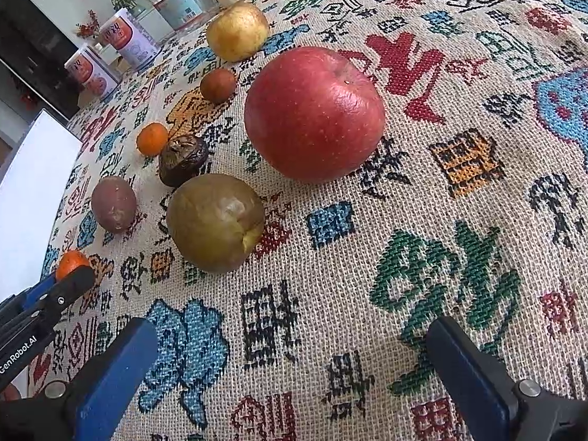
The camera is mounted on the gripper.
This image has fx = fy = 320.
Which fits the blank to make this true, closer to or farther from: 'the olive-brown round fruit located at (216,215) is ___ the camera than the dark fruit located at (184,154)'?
Closer to.
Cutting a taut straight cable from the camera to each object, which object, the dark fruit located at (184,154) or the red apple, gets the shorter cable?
The red apple.
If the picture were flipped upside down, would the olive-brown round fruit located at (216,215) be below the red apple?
No.
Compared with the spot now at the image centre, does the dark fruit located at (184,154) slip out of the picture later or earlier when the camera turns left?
Later.
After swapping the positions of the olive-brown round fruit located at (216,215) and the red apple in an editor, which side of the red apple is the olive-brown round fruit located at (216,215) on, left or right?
Right.
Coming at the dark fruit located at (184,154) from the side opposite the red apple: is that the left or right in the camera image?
Left.
